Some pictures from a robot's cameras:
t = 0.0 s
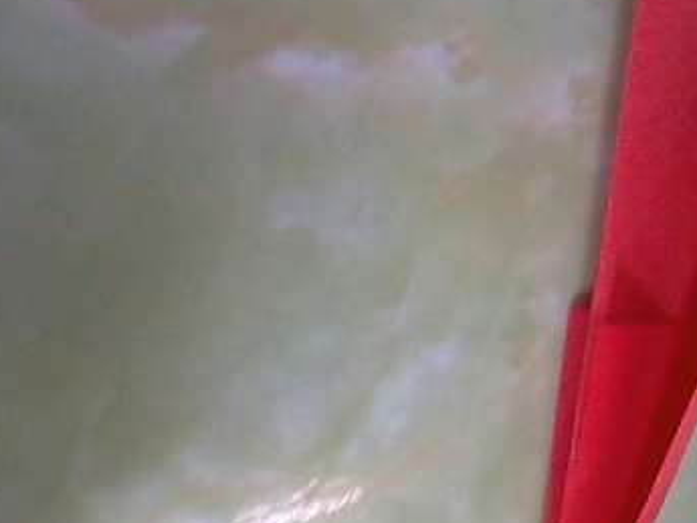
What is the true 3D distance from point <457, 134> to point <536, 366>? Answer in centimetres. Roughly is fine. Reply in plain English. I'd say 5 centimeters.
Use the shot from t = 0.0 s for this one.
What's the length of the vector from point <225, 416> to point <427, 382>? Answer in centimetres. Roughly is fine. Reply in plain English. roughly 4 centimeters
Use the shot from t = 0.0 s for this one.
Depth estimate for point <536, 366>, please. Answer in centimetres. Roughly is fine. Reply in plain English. It's 15 centimeters away.
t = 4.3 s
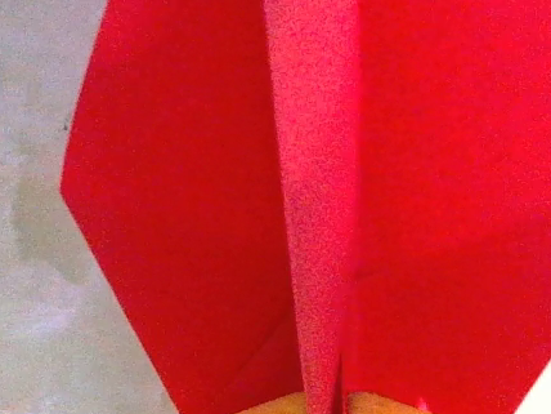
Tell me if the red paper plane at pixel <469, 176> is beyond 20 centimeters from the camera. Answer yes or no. No
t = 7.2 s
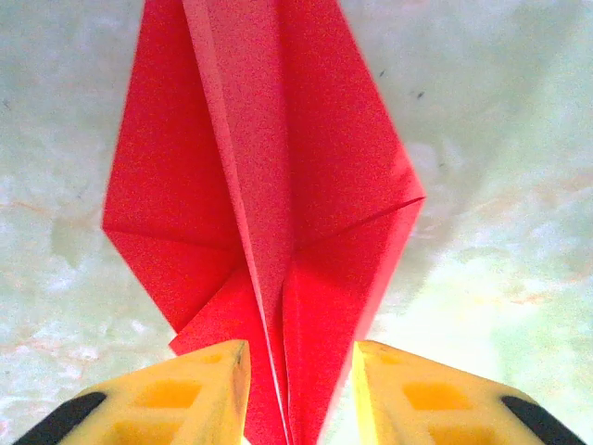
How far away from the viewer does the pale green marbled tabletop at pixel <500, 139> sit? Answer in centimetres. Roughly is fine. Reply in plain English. That's 14 centimeters.
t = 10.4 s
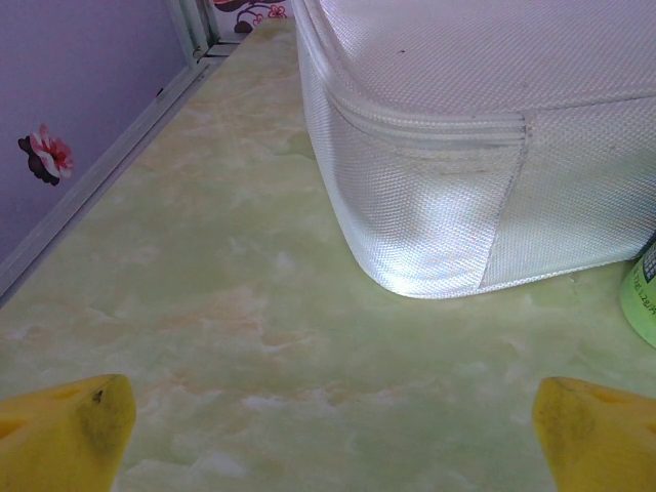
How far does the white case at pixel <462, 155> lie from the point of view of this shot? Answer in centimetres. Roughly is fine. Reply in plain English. The depth is 12 centimeters.
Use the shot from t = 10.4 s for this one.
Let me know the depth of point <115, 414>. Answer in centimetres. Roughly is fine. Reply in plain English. About 9 centimeters from the camera.
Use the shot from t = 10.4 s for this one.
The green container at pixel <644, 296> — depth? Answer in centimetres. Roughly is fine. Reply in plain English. Looks like 16 centimeters.
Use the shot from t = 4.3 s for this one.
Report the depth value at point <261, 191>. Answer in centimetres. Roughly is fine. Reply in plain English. Point <261, 191> sits about 9 centimeters away.
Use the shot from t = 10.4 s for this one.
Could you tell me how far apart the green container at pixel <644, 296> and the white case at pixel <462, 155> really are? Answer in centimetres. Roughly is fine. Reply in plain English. They're about 10 centimeters apart.
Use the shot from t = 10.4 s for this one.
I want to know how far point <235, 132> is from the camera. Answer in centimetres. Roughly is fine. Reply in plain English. About 29 centimeters.
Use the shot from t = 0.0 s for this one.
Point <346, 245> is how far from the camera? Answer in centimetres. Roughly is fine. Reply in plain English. Estimated at 13 centimeters.
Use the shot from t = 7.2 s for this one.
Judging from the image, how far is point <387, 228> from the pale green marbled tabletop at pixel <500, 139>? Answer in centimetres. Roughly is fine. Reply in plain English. It's about 6 centimeters.
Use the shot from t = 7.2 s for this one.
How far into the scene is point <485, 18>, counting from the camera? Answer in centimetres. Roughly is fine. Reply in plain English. Close to 14 centimeters.
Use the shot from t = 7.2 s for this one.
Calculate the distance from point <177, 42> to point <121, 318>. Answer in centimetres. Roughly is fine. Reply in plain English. It comes to 11 centimeters.
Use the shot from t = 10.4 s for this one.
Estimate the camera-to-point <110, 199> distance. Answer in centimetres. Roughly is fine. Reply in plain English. 25 centimeters, roughly.
